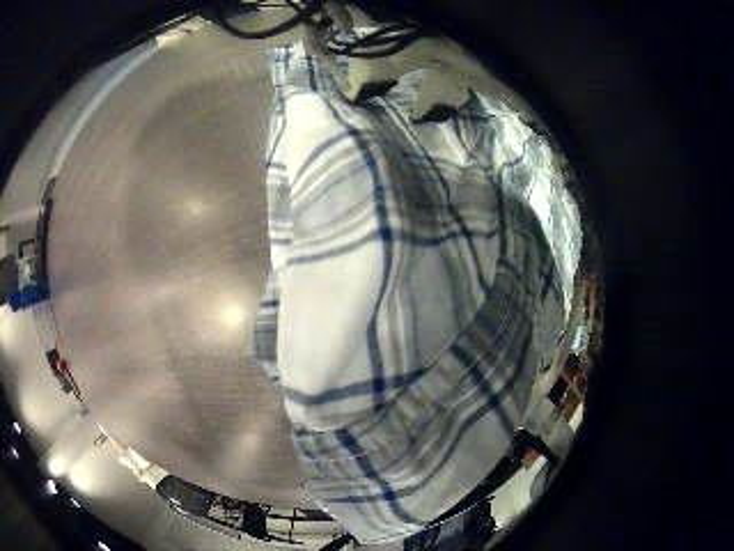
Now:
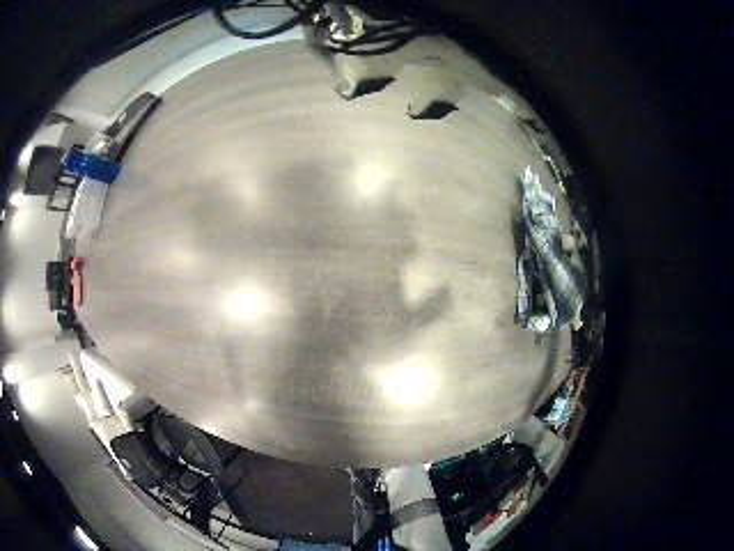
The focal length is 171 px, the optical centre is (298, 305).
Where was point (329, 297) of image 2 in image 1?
[157, 410]
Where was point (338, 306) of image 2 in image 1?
[166, 417]
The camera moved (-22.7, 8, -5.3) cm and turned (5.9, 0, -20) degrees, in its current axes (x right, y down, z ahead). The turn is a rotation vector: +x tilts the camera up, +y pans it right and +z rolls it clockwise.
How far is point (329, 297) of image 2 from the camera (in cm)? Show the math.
In image 1: (157, 410)
Lens distortion: too large to triangulate
Estimated depth ≈ 18.1 cm
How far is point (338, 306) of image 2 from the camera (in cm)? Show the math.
In image 1: (166, 417)
Lens distortion: too large to triangulate
Estimated depth ≈ 18.0 cm
